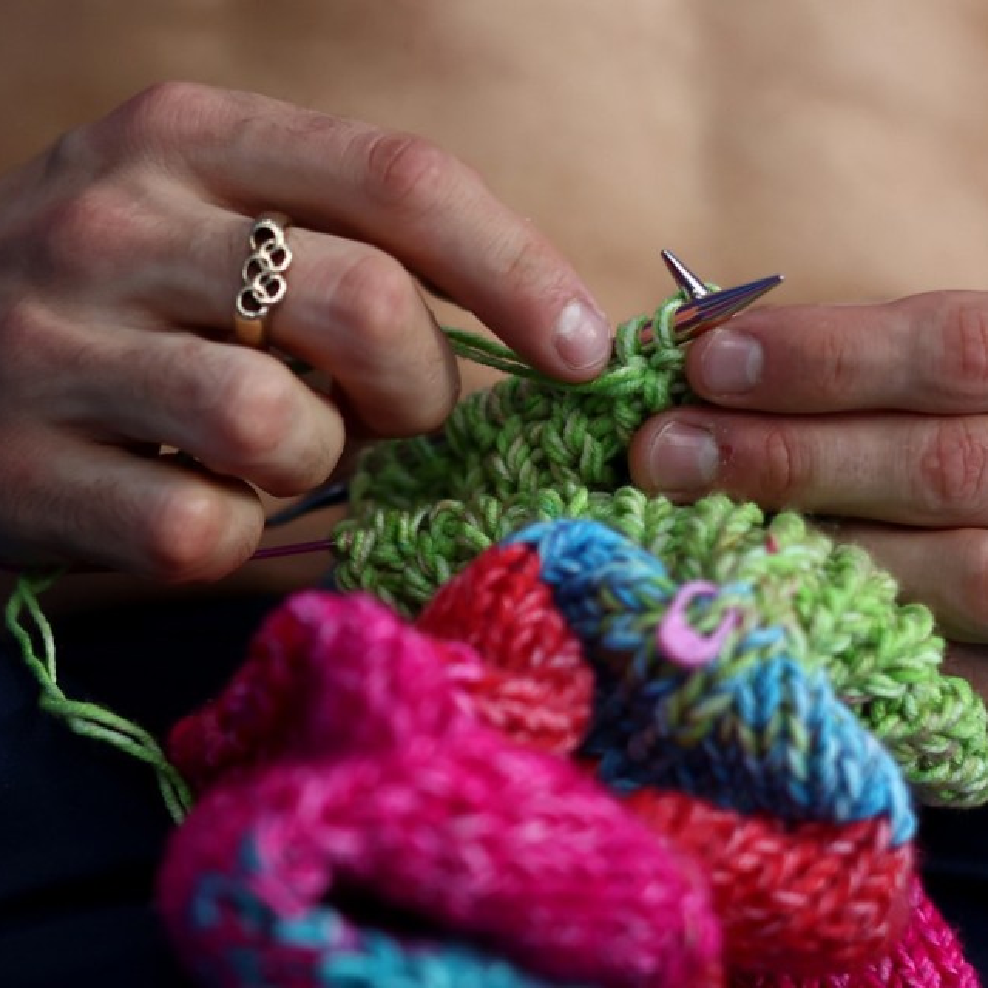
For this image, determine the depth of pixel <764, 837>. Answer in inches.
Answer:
approximately 8.5 inches
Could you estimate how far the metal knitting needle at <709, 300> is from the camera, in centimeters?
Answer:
approximately 25.5 centimeters
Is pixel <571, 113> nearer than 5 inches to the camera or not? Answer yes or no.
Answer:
no
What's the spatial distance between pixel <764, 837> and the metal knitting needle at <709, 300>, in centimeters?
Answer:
approximately 7.8 centimeters
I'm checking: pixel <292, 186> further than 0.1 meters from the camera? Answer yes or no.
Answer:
yes
